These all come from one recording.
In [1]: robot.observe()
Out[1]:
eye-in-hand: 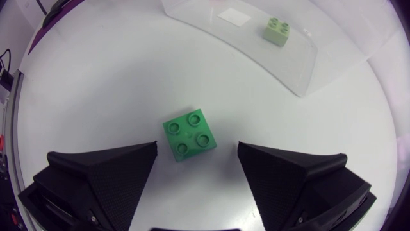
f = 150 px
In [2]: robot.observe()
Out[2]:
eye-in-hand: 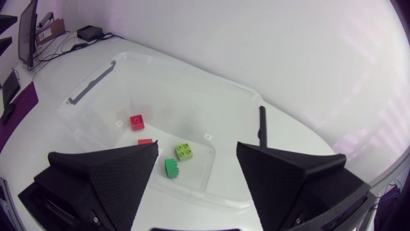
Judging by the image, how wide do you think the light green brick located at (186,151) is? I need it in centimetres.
Around 3.4 cm, I'd say.
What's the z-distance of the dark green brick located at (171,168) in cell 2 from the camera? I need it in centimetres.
The dark green brick located at (171,168) in cell 2 sits about 25.9 cm away.
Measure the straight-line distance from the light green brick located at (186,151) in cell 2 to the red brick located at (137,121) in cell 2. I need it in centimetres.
I'd say 14.4 cm.
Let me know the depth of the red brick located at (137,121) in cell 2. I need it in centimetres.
About 33.9 cm.
